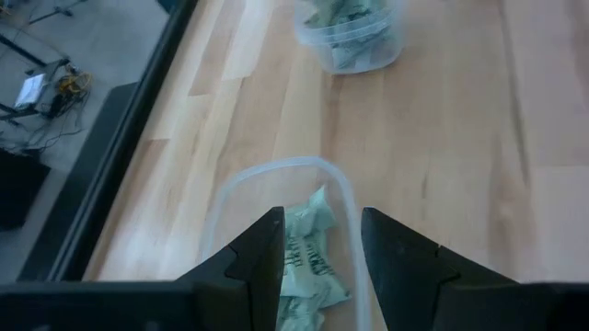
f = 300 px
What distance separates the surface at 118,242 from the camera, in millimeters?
roughly 286 millimeters
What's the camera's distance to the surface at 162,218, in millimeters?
roughly 275 millimeters
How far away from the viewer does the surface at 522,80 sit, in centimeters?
roughly 19.4 centimeters
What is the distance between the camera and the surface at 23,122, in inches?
roughly 99.0 inches
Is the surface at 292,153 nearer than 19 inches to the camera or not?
yes
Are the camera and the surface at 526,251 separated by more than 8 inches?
no
